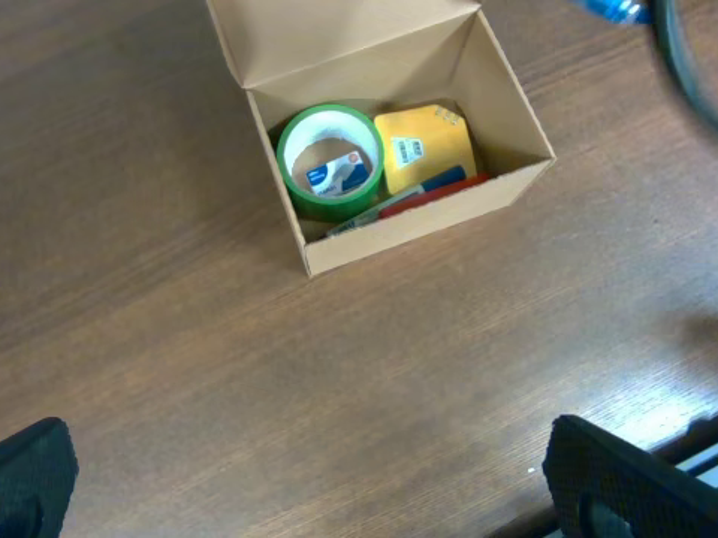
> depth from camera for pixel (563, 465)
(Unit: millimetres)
About 94 mm
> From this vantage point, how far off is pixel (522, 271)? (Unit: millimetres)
About 438 mm
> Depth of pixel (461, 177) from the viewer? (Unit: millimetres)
About 432 mm
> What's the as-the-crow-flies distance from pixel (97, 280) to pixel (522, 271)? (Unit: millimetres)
About 381 mm
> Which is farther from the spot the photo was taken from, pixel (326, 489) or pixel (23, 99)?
Pixel (23, 99)
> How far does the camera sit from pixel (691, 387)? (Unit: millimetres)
About 423 mm
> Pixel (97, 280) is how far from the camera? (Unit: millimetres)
About 424 mm
